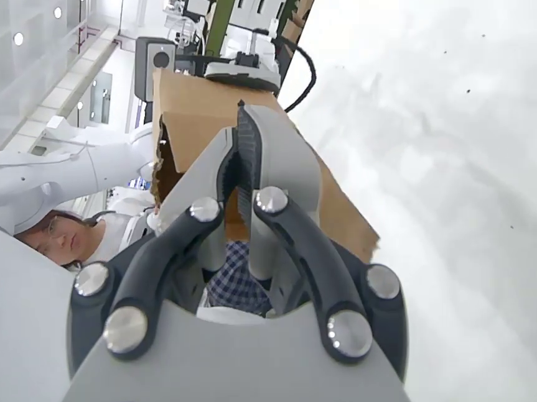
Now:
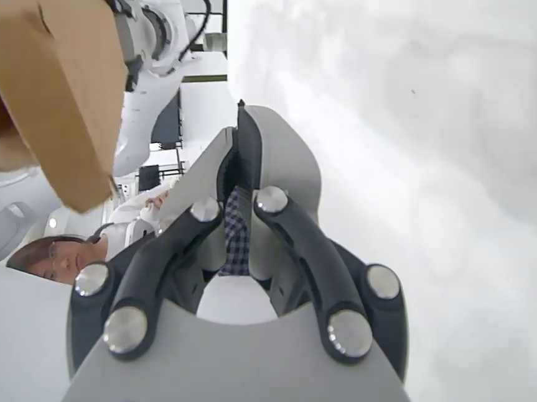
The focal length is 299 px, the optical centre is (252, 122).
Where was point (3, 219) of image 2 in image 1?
[33, 195]
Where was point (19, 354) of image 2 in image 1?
[35, 346]
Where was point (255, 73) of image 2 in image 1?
[313, 125]
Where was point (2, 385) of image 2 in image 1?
[14, 375]
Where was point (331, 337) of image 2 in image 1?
on the gripper
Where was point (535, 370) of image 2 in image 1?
out of view
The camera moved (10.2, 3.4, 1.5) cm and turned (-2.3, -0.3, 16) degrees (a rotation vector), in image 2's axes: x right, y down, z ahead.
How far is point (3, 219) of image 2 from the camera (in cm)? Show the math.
In image 1: (33, 195)
Lens distortion: too large to triangulate
Depth ~ 48.6 cm
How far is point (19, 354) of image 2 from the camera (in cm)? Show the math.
In image 1: (35, 346)
Lens distortion: too large to triangulate
Depth ~ 31.7 cm
